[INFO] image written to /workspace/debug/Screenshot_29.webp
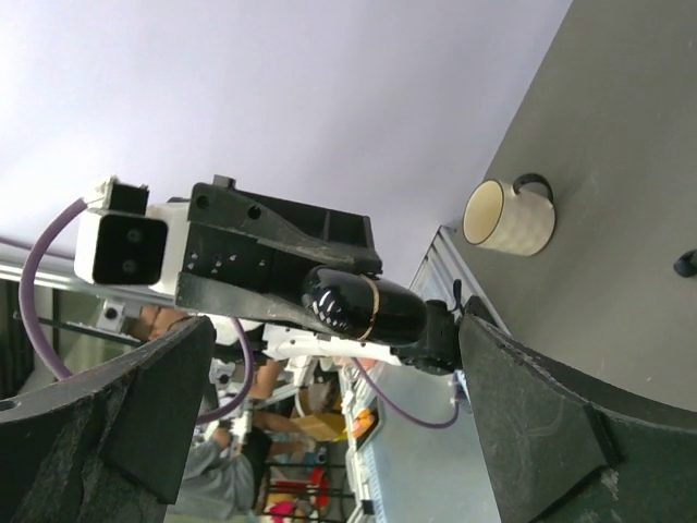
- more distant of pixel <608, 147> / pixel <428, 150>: Pixel <428, 150>
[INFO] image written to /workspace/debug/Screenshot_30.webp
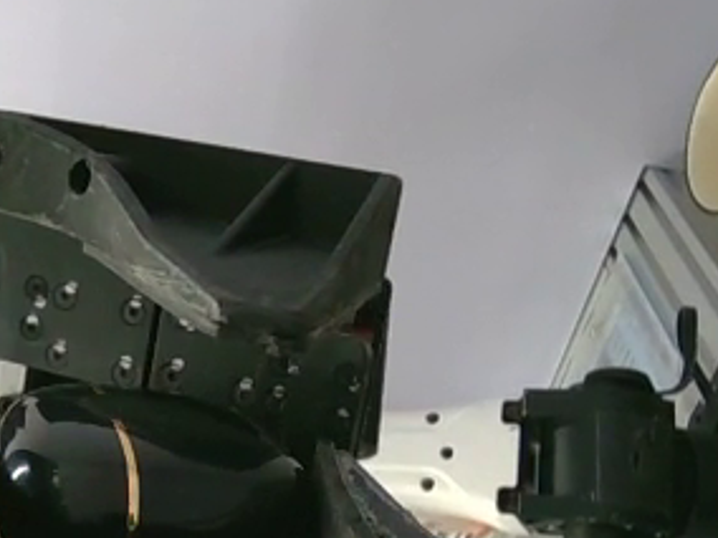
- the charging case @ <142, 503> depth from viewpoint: 12.1 cm
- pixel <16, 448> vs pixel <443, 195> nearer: Pixel <16, 448>
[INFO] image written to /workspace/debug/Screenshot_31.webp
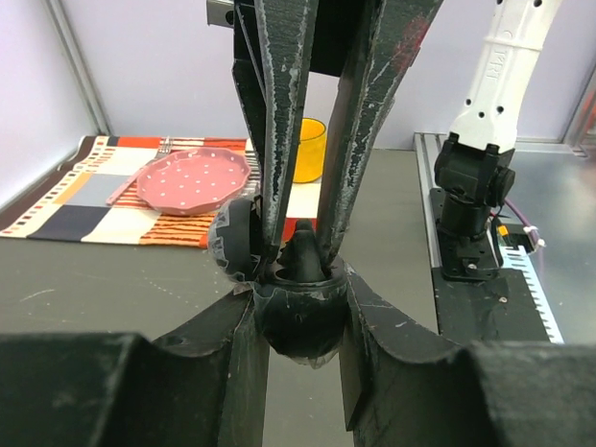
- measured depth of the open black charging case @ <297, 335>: 9.2 cm
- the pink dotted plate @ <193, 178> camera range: 67.1 cm
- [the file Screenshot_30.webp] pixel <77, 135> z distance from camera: 21.9 cm
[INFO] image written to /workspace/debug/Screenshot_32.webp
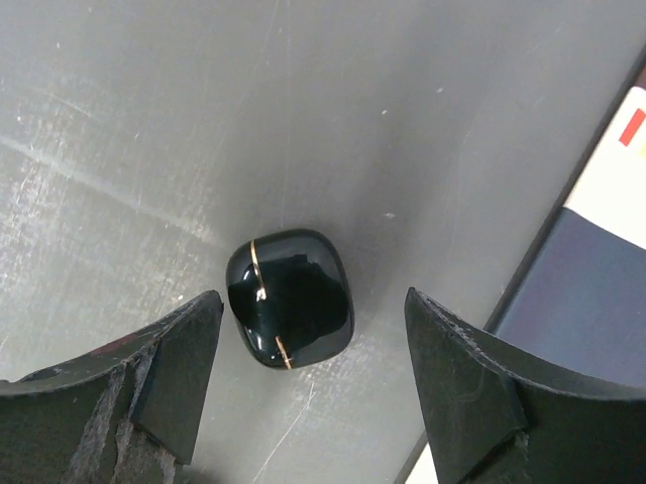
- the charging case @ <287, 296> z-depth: 14.2 cm
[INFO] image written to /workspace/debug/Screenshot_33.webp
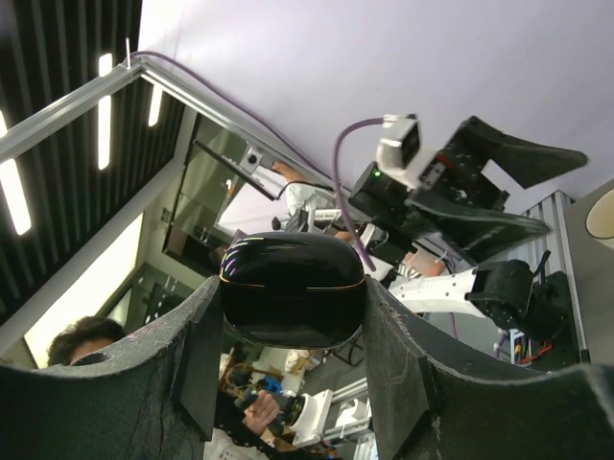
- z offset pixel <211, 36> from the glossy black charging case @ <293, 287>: 64.3 cm
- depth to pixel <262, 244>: 13.3 cm
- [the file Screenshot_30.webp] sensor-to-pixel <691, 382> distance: 67.2 cm
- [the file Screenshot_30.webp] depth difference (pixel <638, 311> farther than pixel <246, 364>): 55.3 cm
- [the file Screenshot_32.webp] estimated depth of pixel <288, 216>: 15.9 cm
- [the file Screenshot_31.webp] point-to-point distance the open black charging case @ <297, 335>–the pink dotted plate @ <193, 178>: 61.7 cm
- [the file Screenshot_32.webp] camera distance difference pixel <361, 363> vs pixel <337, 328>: 2.7 cm
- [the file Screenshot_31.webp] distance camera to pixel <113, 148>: 78.9 cm
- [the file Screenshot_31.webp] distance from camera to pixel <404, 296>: 46.1 cm
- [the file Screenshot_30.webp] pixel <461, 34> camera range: 73.1 cm
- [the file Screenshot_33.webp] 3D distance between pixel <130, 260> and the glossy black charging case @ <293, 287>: 515.3 cm
